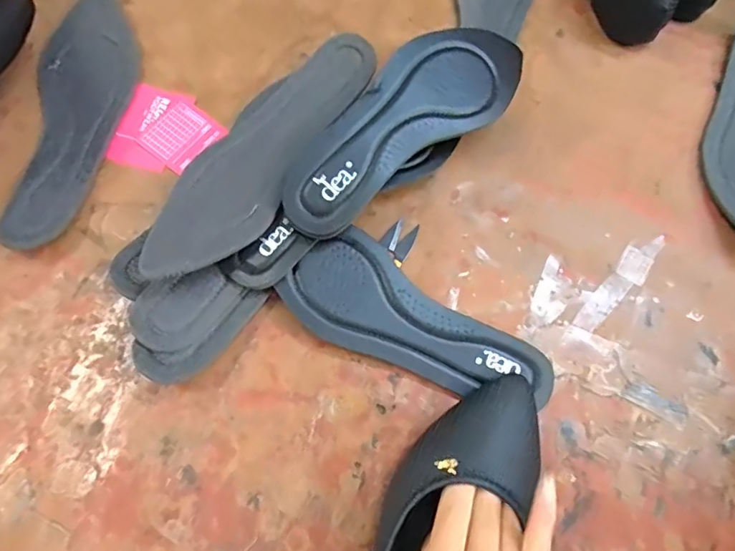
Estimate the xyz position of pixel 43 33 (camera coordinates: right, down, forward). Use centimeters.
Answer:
(-28.1, -21.0, 44.6)

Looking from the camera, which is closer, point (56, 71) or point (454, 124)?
point (454, 124)

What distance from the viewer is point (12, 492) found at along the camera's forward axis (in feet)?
1.087

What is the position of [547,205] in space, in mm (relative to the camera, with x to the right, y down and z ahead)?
(147, -58, 420)

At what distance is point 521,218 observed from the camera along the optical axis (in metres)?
0.415

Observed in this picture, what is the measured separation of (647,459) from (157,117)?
452 mm

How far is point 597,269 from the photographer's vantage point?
39.8 cm

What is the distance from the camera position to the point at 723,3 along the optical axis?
49.6 cm

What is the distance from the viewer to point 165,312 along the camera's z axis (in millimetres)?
350

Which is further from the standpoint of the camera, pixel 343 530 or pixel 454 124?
pixel 454 124

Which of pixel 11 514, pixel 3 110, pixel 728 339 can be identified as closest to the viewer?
pixel 11 514

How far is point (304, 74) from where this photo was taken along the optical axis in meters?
0.407

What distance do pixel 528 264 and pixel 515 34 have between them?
0.717ft

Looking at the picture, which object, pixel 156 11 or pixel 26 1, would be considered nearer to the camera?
pixel 26 1

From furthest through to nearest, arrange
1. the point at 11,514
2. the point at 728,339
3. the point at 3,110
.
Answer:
the point at 3,110 → the point at 728,339 → the point at 11,514

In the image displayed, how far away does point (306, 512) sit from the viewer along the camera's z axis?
0.333m

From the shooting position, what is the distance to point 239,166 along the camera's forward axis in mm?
383

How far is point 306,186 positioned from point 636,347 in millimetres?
268

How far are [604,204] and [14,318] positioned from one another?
18.13 inches

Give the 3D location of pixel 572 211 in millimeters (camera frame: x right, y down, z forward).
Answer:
(167, -52, 417)

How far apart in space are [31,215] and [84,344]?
10.6 cm

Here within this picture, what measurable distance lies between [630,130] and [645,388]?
220 mm

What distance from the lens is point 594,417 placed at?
0.359 meters
